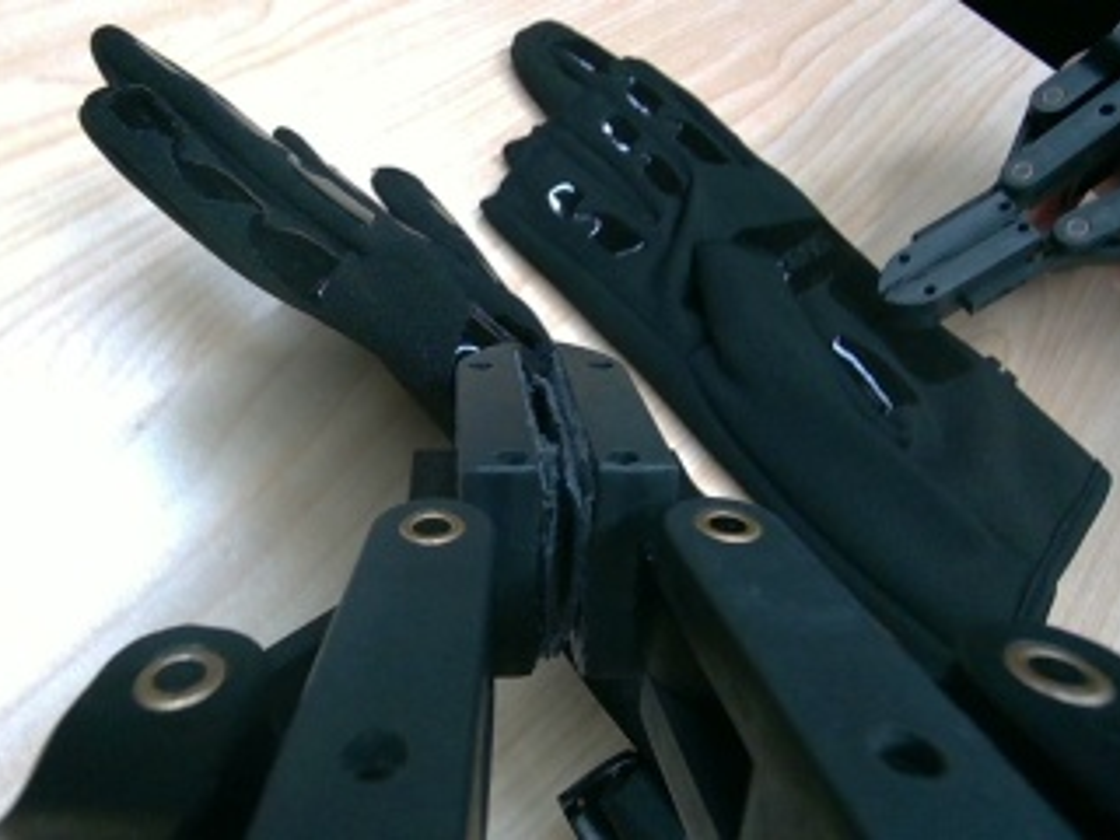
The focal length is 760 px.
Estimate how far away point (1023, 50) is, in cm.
37.0
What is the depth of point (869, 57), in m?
0.33
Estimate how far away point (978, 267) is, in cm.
20.7
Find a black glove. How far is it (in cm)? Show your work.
Pixel: (873, 428)
Edges: (546, 115), (1049, 596)
Size in the image = √((1049 − 546)² + (596 − 115)²) = 696 px
Actual size ≈ 19.9 cm
Depth = focal length × actual size ÷ size in the image = 760 × 19.9 ÷ 696 = 21.7 cm
